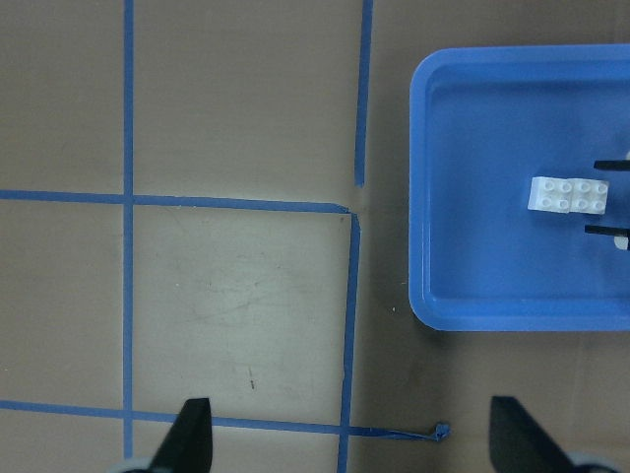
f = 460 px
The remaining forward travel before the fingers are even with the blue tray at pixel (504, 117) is 31.0 centimetres.
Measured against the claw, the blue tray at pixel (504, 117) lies right.
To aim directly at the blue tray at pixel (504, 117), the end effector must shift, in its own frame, up.
